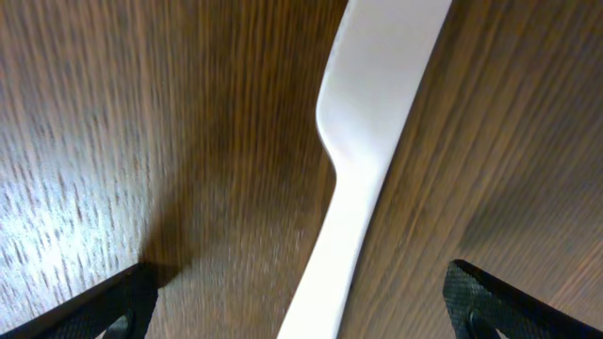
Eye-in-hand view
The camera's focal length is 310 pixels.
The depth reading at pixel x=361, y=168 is 8.7 cm.
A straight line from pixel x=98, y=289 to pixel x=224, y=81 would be 5.9 cm long.
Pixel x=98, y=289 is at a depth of 7.4 cm.
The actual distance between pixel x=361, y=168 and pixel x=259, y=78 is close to 3.7 cm.
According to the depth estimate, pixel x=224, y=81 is 7.2 cm from the camera.
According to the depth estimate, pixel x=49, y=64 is 6.7 cm from the camera.
